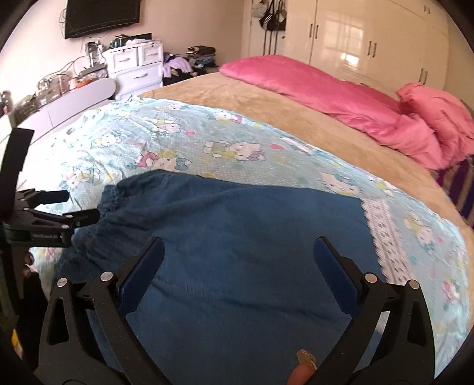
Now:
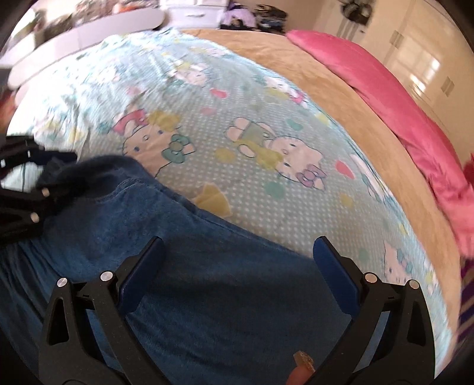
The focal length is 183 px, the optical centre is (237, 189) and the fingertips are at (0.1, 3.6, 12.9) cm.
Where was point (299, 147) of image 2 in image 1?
[245, 145]
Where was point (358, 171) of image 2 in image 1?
[287, 144]
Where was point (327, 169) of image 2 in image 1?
[265, 149]
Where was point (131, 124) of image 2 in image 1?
[149, 160]
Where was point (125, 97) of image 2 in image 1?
[134, 148]
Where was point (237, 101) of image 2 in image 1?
[202, 134]
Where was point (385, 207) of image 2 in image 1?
[314, 156]
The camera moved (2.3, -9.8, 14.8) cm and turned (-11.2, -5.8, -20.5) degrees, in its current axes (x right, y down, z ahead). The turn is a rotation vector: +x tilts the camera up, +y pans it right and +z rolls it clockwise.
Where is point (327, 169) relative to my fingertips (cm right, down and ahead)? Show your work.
In image 1: (265, 149)
Lens distortion: small
Without the rotation = (265, 149) rotated by (11.2, 5.8, 20.5) degrees = (306, 126)
Parallax in y = 126 - 169 = -43 px
Pixels from centre = 126 - 189 = -63 px
Depth = (focal length · move down - pixels from centre · move ahead) / parallax = (183 · (-9.8) - (-63) · 14.8) / (-43) = (-1793.4 - (-932.4)) / (-43) = -861 / (-43) = 20.0 cm
Right of the camera ≈ 10.9 cm
Down from the camera ≈ -2.4 cm
Offset = (right, down, depth) - fingertips = (10.9, -2.4, 20.0) - (0.1, 3.6, 12.9) = (10.8, -6.0, 7.1) cm
If I closed now, would that point be between the fingertips? no
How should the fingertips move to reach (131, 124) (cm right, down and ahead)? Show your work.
In image 1: (149, 160)
Lens distortion: too large to triangulate
Depth by eye ≈ 18.1 cm
Right of the camera ≈ -12.6 cm
Down from the camera ≈ -7.8 cm
Offset = (right, down, depth) - fingertips = (-12.6, -7.8, 18.1) - (0.1, 3.6, 12.9) = (-12.7, -11.4, 5.2) cm
If I closed now, would that point be between the fingertips? no
